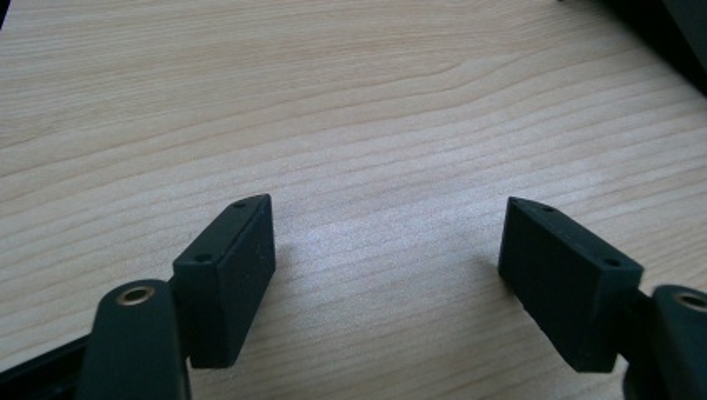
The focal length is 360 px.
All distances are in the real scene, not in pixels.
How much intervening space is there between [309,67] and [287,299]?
0.320 feet

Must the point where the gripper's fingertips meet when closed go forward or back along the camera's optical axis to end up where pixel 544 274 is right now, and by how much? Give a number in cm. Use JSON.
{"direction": "back", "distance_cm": 3.8}

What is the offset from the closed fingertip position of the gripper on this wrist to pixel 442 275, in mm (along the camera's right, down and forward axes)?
(18, 16, -1)

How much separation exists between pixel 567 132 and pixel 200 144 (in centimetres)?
14.0

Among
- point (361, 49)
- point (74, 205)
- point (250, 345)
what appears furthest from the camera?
point (361, 49)

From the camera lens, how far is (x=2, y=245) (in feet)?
0.379

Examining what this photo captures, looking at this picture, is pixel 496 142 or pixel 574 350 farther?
pixel 496 142

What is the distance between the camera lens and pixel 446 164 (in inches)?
5.19

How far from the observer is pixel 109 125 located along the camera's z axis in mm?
139

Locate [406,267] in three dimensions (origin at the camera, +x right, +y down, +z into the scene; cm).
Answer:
(1.6, 2.1, 11.4)

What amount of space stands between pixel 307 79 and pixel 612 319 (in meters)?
0.130

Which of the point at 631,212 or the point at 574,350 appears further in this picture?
the point at 631,212

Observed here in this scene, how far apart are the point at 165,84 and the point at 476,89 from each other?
0.421 feet

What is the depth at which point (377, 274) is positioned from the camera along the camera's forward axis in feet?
0.369

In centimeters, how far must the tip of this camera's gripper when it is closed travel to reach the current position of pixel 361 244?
1.1

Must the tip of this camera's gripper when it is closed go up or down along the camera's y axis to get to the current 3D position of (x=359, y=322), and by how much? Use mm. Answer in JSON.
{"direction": "down", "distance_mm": 28}

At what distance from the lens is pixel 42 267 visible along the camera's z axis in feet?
0.369

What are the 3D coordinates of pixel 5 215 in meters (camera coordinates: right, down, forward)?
(-0.117, 0.005, 0.121)

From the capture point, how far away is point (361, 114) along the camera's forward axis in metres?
0.142

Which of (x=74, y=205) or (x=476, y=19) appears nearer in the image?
(x=74, y=205)

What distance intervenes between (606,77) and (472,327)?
0.125 m

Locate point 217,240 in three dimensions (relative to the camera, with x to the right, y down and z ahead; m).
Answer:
(-0.027, 0.008, 0.072)

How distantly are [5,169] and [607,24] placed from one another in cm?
25.9

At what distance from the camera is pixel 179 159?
132 mm

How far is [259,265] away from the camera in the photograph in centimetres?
8.4

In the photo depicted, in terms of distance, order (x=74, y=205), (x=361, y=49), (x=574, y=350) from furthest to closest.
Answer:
(x=361, y=49) > (x=74, y=205) > (x=574, y=350)

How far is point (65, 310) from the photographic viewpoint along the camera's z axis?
106mm
